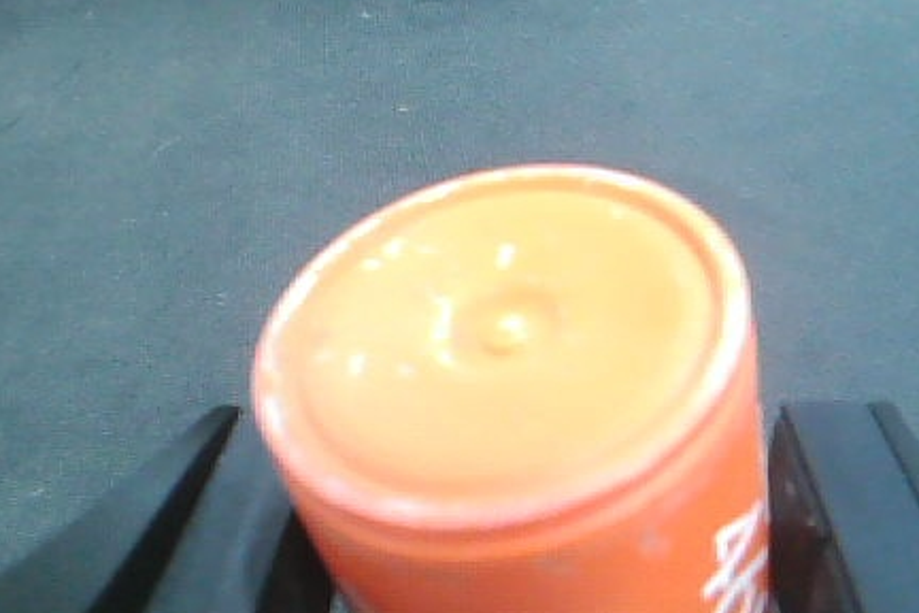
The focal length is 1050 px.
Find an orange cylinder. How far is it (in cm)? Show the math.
Pixel: (507, 348)
Edges: (280, 472), (764, 440)
Size in pixels = sqrt((764 - 280)**2 + (472 - 440)**2) = 485 px
True size ~ 4.6 cm
Depth = focal length * true size / size in pixels = 1050 * 4.6 / 485 = 10.0 cm
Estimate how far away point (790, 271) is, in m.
0.580
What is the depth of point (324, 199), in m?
0.622
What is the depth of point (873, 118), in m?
0.682
